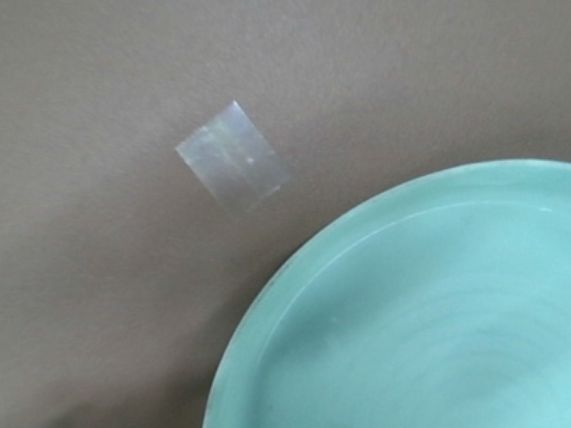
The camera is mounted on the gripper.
Say the depth of the spot at (x=386, y=63). 6.7 inches
what depth is the spot at (x=398, y=143) at 6.8 inches
how far apart the spot at (x=52, y=17) and the spot at (x=487, y=386) 7.0 inches
